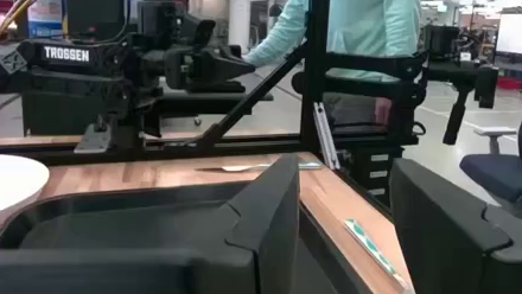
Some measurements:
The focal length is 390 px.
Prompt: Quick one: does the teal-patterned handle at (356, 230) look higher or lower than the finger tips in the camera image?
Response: Lower.

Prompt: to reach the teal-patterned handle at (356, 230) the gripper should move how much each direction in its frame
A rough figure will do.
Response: Right by 5 centimeters, down by 28 centimeters, forward by 33 centimeters.

